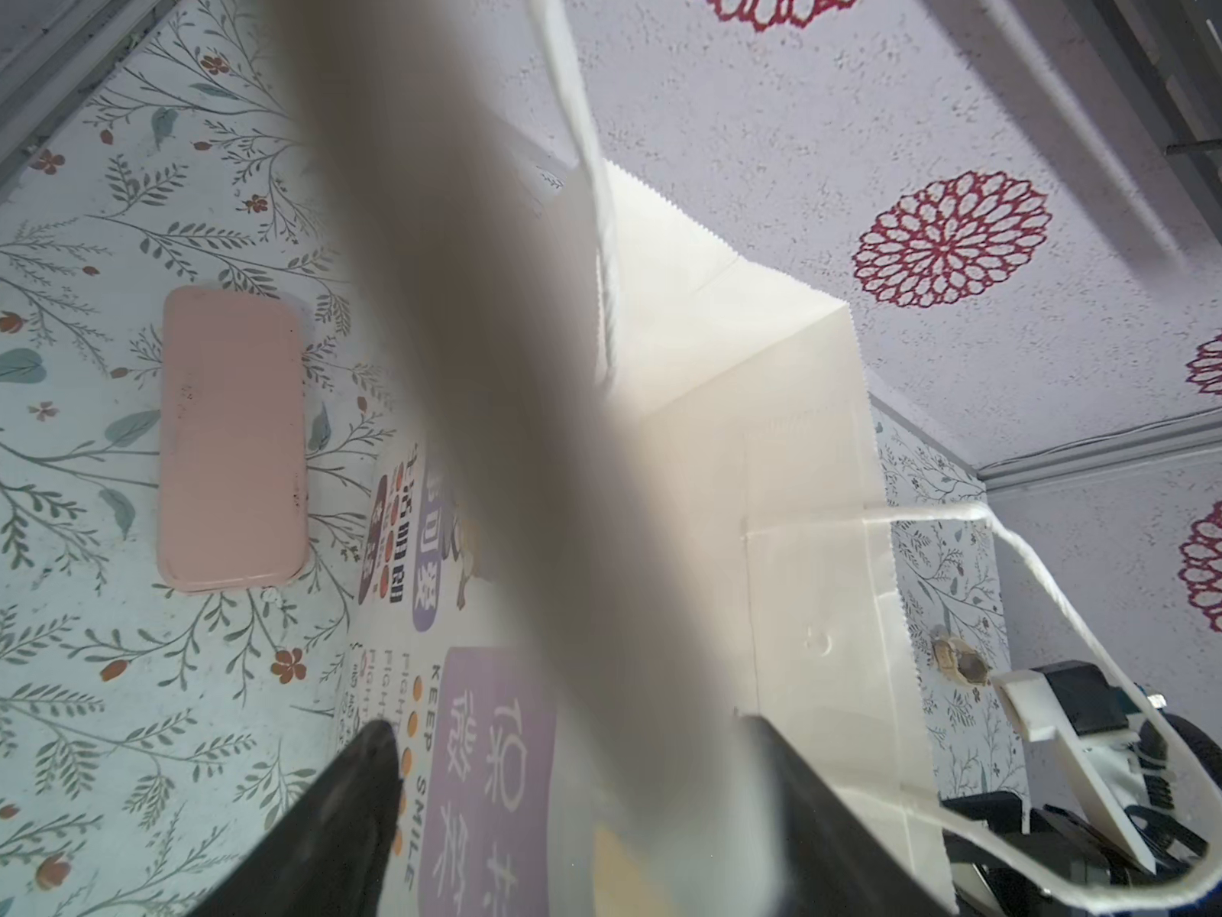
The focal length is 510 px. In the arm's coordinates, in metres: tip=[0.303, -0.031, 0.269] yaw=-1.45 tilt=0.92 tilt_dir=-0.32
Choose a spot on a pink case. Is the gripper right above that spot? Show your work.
Pink case: pixel (235, 494)
Where the gripper would land: (466, 717)
Offset right in the image ≈ -0.076 m
Offset up in the image ≈ 0.093 m
Image right, in the arm's axes = (cos(yaw), sin(yaw)) = (cos(-1.45), sin(-1.45)) = (0.121, -0.993)
Image up, in the arm's axes = (-sin(yaw), cos(yaw)) = (0.993, 0.121)
Move = offset right × image right + offset up × image up = -0.076 × (0.121, -0.993) + 0.093 × (0.993, 0.121) = (0.083, 0.087) m
Target = tip + move = (0.303, -0.031) + (0.083, 0.087) = (0.386, 0.056) m
Length of the move = √(0.083² + 0.087²) = 0.120 m
Lined up (within 0.02 m)? 0.120 ≥ 0.02, so no
